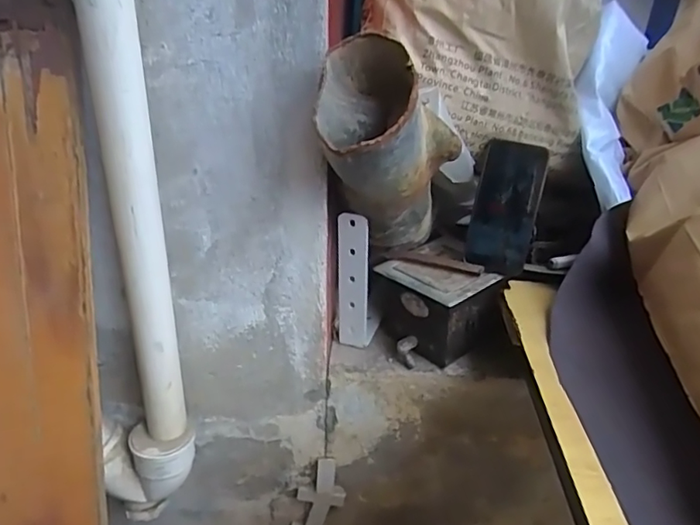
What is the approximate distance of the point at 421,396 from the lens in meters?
0.71

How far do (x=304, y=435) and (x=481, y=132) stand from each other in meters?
0.48

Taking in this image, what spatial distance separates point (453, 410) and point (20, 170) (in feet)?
1.92

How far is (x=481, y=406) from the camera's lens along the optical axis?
2.300 feet

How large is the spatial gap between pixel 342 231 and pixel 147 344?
0.885ft

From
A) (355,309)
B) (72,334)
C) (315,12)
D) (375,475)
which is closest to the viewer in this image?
(315,12)

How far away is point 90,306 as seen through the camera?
0.57m

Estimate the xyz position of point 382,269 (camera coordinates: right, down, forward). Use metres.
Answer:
(0.043, 0.009, 0.703)

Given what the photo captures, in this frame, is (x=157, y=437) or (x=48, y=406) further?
(x=157, y=437)

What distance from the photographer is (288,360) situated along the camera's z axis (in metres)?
0.69

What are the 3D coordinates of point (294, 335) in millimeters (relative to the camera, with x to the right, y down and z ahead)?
(-71, 94, 674)

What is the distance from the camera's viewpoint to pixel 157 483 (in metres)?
0.70

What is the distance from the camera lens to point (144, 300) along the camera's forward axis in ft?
1.97

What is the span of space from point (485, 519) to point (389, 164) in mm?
612

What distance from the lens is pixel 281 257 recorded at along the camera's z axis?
0.62m

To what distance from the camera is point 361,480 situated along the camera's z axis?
0.79 metres

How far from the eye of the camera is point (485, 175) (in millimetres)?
698

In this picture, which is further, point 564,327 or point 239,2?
point 564,327

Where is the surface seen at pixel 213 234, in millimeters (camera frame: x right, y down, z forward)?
(-160, -33, 613)

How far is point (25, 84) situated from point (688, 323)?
674 mm

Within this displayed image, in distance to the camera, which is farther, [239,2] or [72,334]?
[72,334]

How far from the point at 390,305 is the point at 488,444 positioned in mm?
237

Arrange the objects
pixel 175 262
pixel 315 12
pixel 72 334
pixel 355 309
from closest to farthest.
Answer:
pixel 315 12, pixel 72 334, pixel 175 262, pixel 355 309
